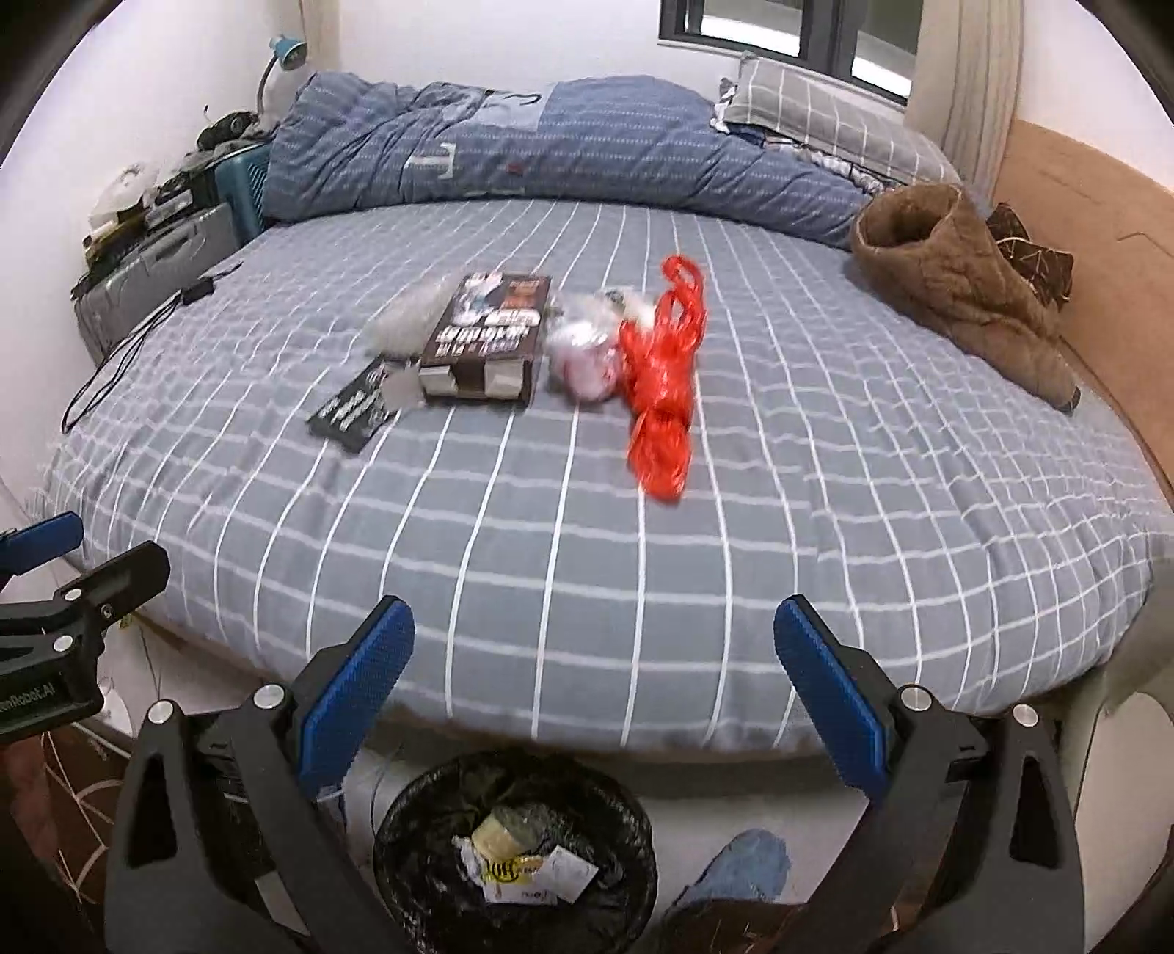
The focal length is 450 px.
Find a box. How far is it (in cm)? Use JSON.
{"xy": [483, 352], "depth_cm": 32.2}
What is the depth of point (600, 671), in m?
0.221
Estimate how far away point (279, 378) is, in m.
0.361
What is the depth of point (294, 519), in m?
0.257
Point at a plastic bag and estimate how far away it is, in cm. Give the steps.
Location: (658, 359)
Edges: (623, 373), (692, 381)
Apparent size = sqrt((692 - 623)^2 + (381 - 373)^2) = 69 px
Physical size: about 5.2 cm
Depth = focal length * physical size / apparent size = 450 * 5.2 / 69 = 33.9 cm
